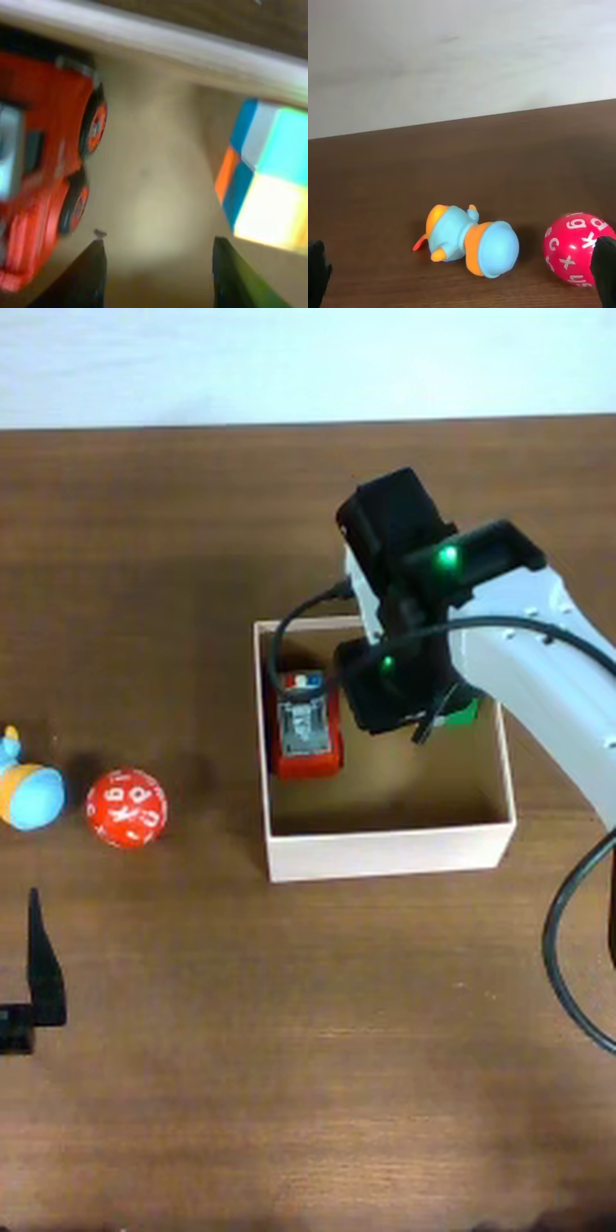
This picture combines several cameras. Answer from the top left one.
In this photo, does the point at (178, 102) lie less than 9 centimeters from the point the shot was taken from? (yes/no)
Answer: No.
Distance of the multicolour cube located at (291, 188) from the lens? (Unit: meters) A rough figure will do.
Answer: 0.10 meters.
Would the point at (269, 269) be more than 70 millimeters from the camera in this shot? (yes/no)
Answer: Yes.
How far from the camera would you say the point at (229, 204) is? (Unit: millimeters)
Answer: 118 millimeters.
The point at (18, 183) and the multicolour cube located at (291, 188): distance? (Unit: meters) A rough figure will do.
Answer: 0.09 meters.
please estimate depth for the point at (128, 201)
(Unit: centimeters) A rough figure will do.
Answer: 16 centimeters.
